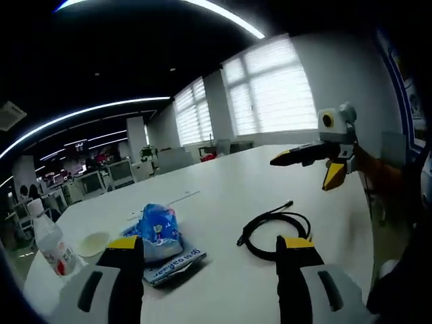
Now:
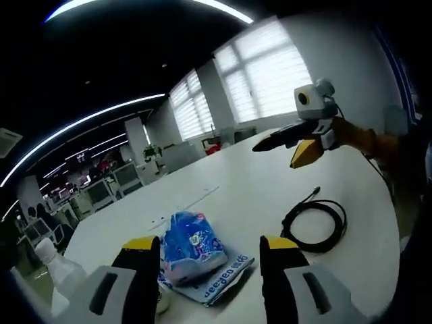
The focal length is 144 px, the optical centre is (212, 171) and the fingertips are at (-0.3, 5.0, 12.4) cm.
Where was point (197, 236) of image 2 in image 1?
[161, 226]
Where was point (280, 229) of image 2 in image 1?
[240, 234]
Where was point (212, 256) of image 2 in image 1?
[167, 243]
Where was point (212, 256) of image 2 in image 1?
[166, 243]
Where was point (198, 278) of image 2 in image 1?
[154, 262]
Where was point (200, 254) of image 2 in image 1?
[158, 239]
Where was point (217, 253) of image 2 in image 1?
[171, 241]
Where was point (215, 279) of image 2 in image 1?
[167, 264]
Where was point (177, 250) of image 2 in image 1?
[139, 232]
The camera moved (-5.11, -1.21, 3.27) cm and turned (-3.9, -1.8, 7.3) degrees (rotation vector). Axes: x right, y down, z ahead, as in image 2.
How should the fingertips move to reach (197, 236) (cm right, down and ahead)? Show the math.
In image 1: (161, 226)
Lens distortion: too large to triangulate
Depth by eye ≈ 22.3 cm
Right of the camera ≈ -2.5 cm
Down from the camera ≈ 10.9 cm
Offset = (right, down, depth) − fingertips = (-2.5, 10.9, 22.3) − (-0.3, 5.0, 12.4) = (-2.2, 5.9, 9.9) cm
Between the fingers? no
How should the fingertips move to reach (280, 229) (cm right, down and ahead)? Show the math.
In image 1: (240, 234)
Lens distortion: too large to triangulate
Depth by eye ≈ 24.0 cm
Right of the camera ≈ 13.2 cm
Down from the camera ≈ 11.2 cm
Offset = (right, down, depth) − fingertips = (13.2, 11.2, 24.0) − (-0.3, 5.0, 12.4) = (13.5, 6.2, 11.6) cm
Between the fingers? no
